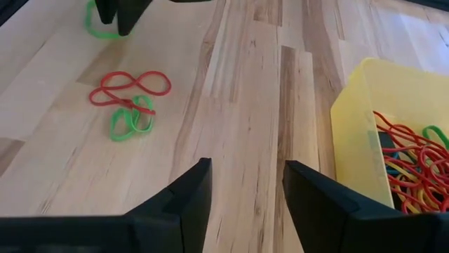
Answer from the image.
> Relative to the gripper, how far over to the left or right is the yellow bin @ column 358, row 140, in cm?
10 right
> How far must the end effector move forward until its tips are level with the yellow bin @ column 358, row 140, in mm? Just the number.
85
